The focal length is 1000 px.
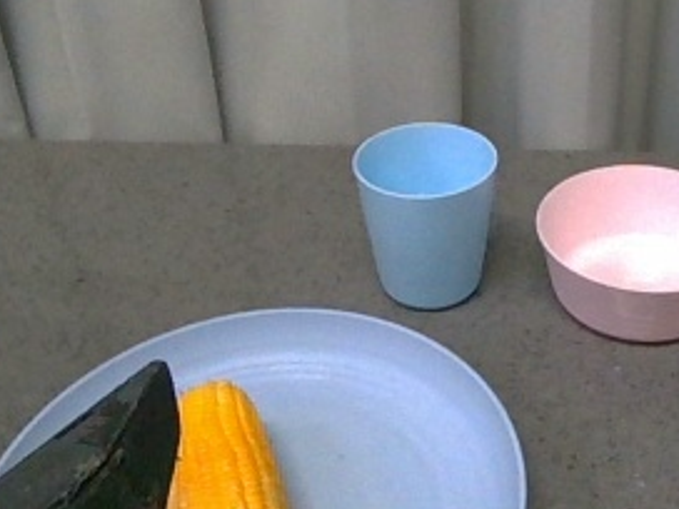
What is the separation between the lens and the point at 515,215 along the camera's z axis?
0.630m

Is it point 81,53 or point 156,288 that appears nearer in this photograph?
point 156,288

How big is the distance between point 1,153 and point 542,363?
43.0 centimetres

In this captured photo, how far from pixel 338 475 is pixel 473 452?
61 mm

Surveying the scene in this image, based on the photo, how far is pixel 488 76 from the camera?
0.693 meters

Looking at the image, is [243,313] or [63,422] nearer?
[63,422]

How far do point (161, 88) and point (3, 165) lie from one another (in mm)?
120

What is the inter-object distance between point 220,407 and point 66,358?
142mm

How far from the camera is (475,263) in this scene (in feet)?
1.803

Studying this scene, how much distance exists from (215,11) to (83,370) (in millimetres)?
270

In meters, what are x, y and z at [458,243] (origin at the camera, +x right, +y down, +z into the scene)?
(0.064, -0.006, 0.529)

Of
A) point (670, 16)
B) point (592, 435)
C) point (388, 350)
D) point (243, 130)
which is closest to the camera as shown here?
point (592, 435)

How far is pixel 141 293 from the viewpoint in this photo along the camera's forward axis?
596 mm

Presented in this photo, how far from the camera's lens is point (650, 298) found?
19.21 inches

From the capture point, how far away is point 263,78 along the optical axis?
70.8 cm

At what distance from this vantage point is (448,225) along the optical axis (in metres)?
0.518

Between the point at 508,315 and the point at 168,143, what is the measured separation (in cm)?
30.8

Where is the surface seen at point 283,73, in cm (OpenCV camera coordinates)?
(-3.8, -12.7, 70.1)

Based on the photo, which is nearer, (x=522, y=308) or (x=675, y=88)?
(x=522, y=308)

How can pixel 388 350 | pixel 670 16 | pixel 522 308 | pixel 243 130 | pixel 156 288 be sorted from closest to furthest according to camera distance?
pixel 388 350 < pixel 522 308 < pixel 156 288 < pixel 670 16 < pixel 243 130

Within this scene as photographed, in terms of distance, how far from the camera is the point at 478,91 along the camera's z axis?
0.702 metres

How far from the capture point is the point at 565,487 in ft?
1.462

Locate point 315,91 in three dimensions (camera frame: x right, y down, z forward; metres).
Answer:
(-0.016, -0.115, 0.703)
